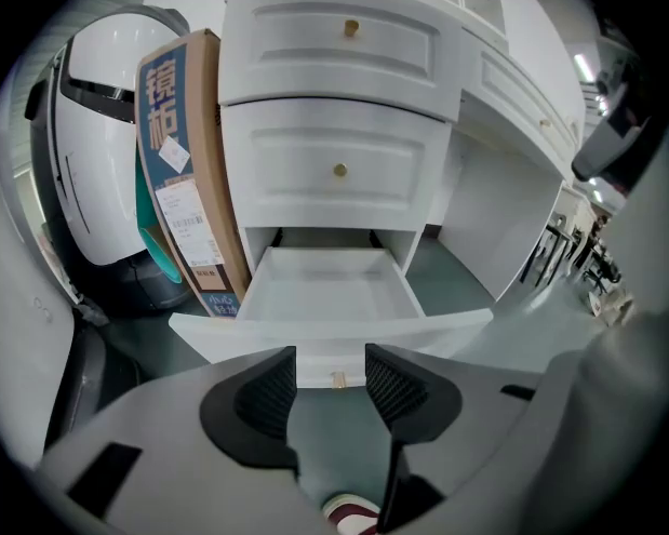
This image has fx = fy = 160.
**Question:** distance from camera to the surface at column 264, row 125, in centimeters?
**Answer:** Around 18.8 cm

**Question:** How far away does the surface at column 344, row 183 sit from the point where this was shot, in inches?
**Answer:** Around 10.1 in

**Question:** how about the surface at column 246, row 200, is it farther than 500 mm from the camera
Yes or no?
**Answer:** No

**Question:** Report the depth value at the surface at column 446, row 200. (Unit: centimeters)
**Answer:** Around 86.8 cm

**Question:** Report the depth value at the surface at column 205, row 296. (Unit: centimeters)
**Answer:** Around 36.3 cm

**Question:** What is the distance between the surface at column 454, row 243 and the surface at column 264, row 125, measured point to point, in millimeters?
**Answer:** Around 1078 mm

